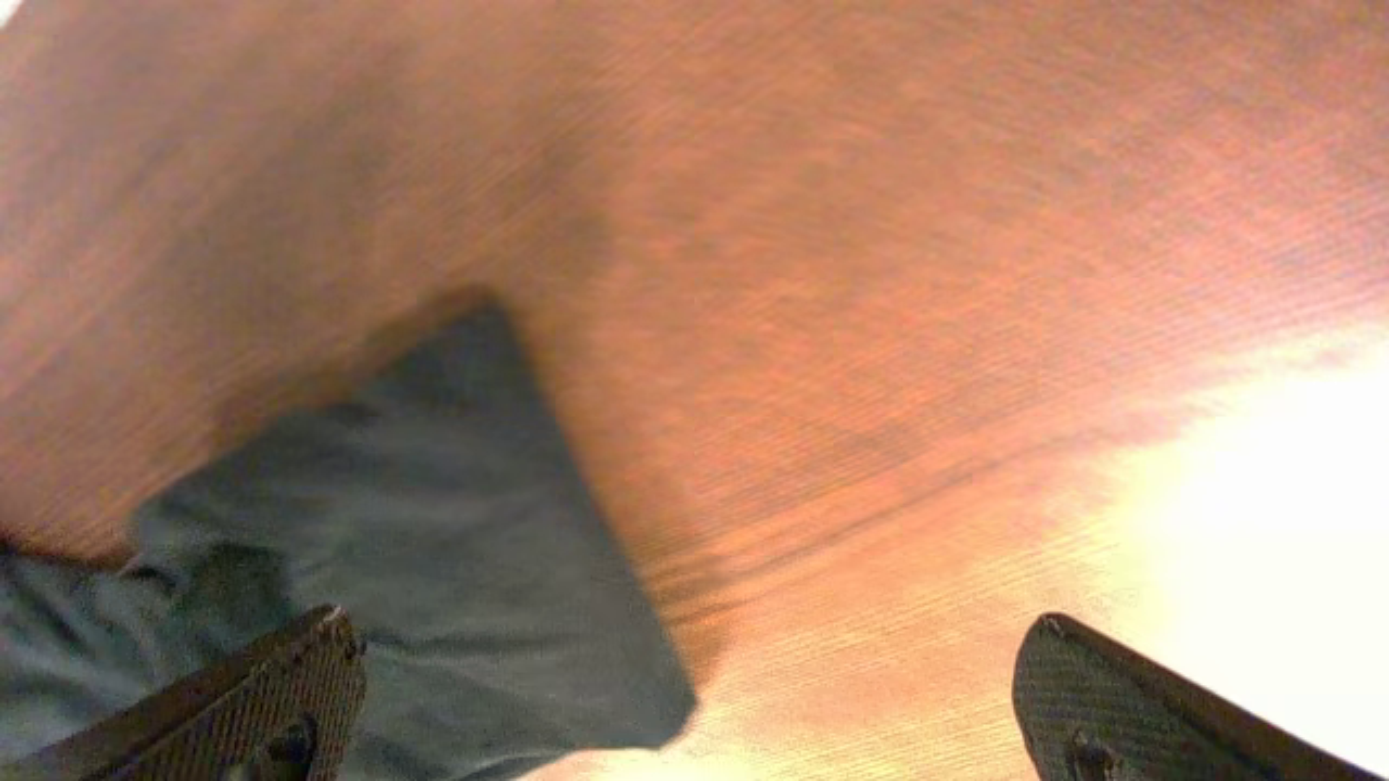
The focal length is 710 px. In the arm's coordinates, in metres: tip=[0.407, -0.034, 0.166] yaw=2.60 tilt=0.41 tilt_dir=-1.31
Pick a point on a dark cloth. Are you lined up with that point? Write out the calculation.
Dark cloth: at (402, 510)
Spot straight below the gripper: (833, 416)
Offset right in the image ≈ -0.194 m
Offset up in the image ≈ -0.055 m
Image right, in the arm's axes = (cos(yaw), sin(yaw)) = (cos(2.60), sin(2.60)) = (-0.857, 0.516)
Image up, in the arm's axes = (-sin(yaw), cos(yaw)) = (-0.516, -0.857)
Move = offset right × image right + offset up × image up = -0.194 × (-0.857, 0.516) + (-0.055) × (-0.516, -0.857) = (0.195, -0.053) m
New position = tip + move = (0.407, -0.034) + (0.195, -0.053) = (0.602, -0.087) m
Distance to move = √(0.195² + (-0.053)²) = 0.202 m
Lined up (within 0.02 m)? 0.202 ≥ 0.02, so no
